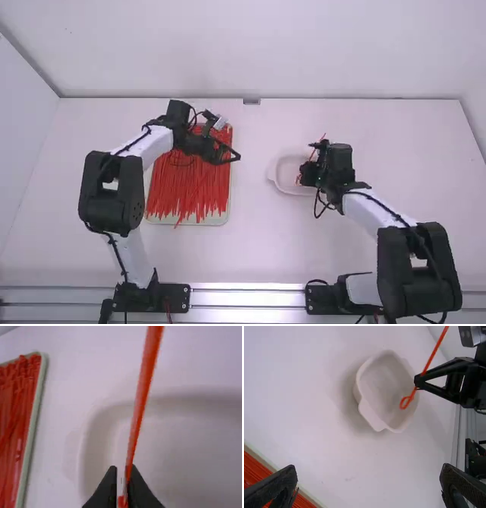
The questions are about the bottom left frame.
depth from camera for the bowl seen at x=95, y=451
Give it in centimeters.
18.8 centimeters
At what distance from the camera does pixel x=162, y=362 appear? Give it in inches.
8.0 inches
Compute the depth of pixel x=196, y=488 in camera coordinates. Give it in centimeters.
15.3 centimeters
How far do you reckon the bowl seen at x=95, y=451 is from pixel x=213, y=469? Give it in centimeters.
13.3 centimeters
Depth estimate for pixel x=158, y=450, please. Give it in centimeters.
17.7 centimeters
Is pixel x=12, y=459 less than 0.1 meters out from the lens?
no
